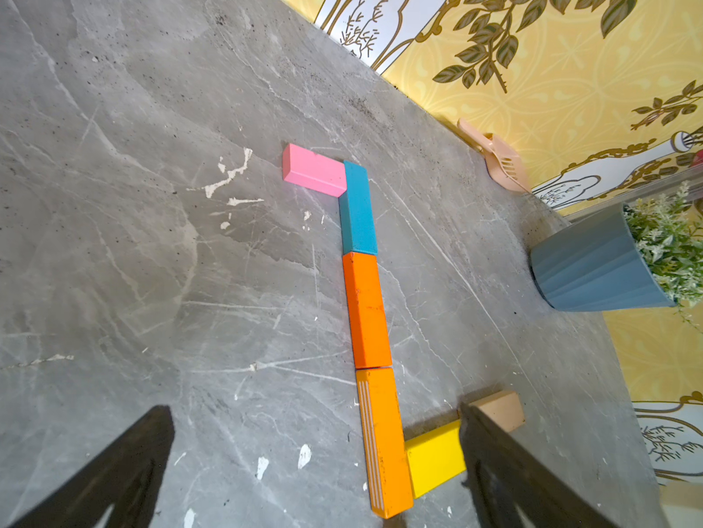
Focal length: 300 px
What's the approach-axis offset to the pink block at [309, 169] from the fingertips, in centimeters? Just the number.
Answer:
20.1
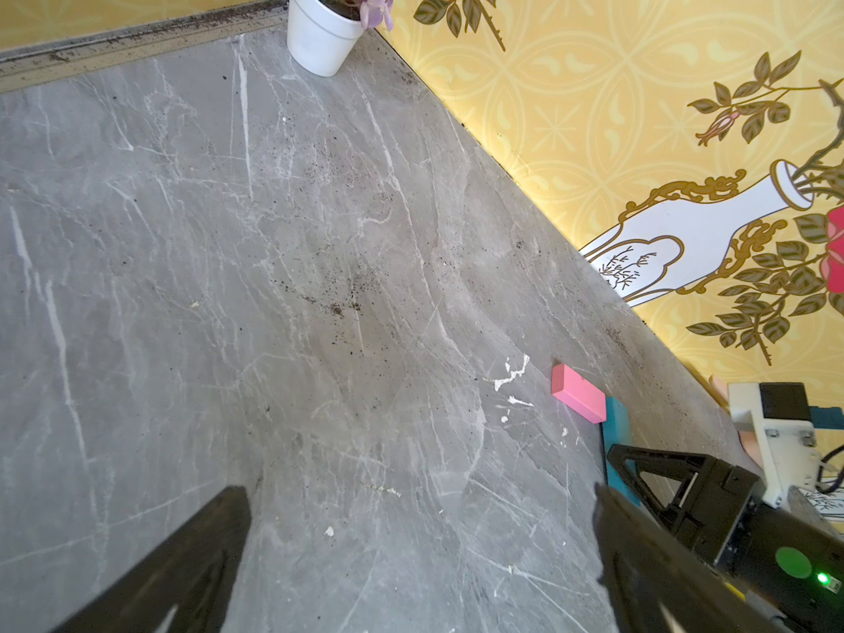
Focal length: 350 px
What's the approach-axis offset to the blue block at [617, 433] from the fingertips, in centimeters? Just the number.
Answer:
18.7
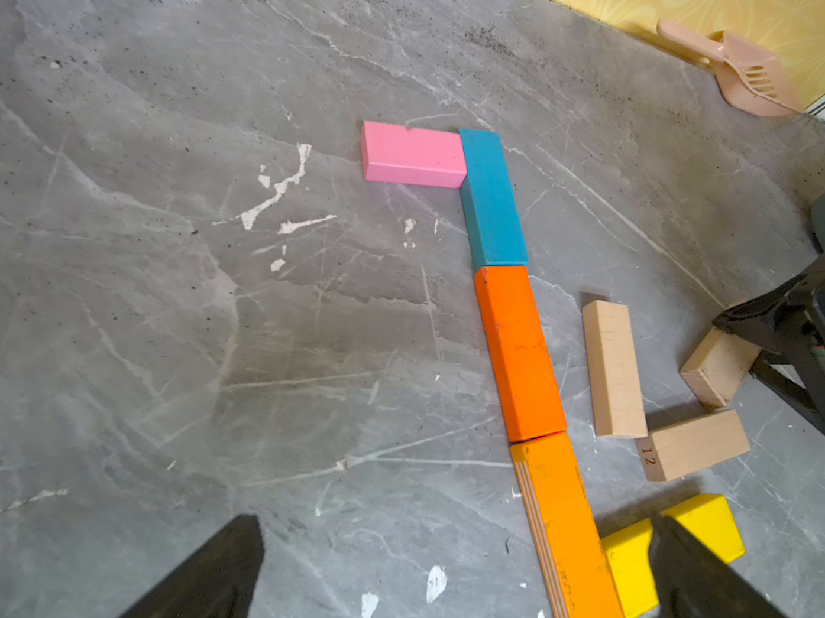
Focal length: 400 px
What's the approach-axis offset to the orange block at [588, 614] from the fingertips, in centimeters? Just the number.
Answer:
4.0
